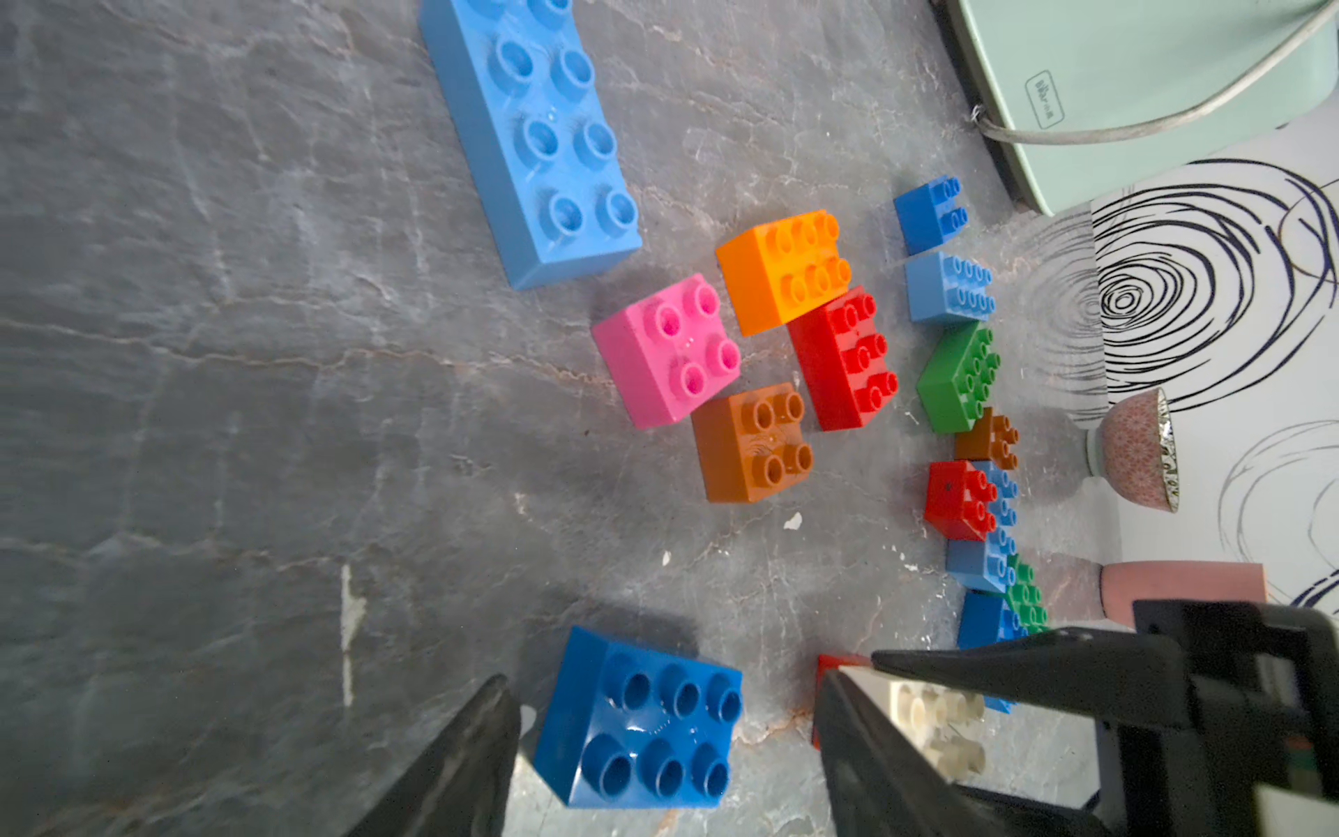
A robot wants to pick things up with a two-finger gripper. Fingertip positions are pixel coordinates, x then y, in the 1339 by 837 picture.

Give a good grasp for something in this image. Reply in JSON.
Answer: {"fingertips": [[782, 375], [841, 255]]}

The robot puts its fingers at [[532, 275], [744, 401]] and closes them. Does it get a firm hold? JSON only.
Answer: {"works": false, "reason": "finger_hits_object"}

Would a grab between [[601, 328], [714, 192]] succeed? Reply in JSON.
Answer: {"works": false, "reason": "finger_hits_object"}

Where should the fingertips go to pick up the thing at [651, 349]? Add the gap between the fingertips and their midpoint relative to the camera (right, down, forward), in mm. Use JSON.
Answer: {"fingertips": [[600, 462], [787, 378]], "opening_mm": 88, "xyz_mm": [15, -3, 153]}

